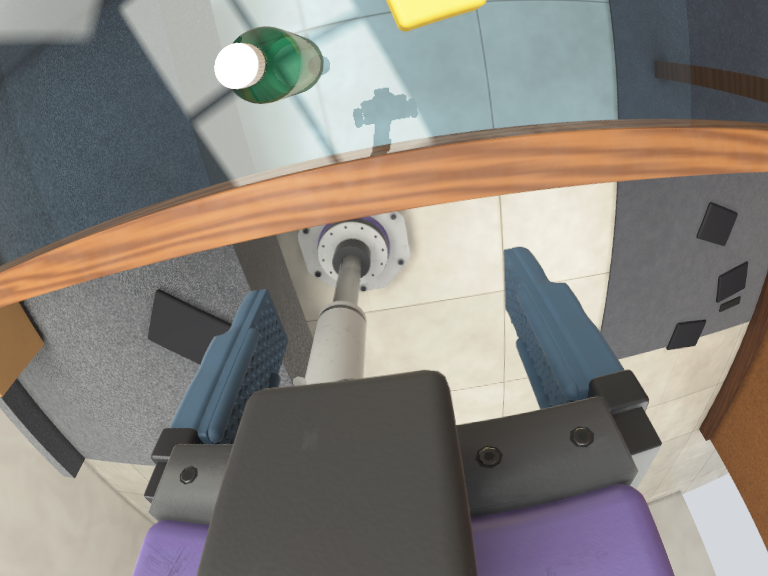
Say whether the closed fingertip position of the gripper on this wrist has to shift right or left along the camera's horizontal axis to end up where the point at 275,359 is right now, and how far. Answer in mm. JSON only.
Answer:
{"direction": "left", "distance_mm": 45}

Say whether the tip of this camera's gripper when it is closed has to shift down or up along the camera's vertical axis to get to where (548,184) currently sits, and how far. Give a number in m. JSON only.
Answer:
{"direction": "up", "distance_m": 0.129}

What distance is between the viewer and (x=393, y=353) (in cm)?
158.0

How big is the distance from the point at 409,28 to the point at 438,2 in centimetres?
3.9

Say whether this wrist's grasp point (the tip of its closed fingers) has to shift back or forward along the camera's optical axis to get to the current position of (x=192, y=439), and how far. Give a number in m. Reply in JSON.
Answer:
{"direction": "back", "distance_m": 0.068}

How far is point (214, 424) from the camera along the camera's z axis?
0.096 meters

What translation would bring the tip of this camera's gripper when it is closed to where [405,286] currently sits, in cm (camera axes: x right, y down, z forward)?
(7.6, -0.9, 125.1)

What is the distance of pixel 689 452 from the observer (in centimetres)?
221.4

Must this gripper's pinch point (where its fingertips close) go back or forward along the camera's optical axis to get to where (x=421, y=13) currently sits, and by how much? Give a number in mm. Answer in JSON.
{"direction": "forward", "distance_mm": 141}

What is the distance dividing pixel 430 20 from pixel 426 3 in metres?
0.018

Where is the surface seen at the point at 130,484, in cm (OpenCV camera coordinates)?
(-203.0, 157.3, 239.7)

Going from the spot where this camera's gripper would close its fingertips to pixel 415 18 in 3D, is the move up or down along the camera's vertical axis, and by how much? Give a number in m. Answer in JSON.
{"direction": "up", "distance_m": 0.254}

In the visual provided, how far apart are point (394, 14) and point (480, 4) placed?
83 millimetres

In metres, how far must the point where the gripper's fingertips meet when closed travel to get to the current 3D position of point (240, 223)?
0.363

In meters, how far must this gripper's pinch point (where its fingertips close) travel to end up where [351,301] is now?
0.800

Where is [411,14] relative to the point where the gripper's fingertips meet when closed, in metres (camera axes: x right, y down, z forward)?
(0.024, -0.257, 0.142)

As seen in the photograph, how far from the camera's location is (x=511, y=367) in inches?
64.17

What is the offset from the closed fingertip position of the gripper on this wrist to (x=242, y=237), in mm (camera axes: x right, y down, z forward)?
(-181, -68, 313)

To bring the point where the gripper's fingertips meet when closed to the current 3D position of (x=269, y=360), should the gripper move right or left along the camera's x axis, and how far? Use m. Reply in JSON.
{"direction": "left", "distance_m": 0.046}

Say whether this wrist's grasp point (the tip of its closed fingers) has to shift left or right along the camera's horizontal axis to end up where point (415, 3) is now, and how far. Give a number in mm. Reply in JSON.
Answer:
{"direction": "right", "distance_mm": 27}
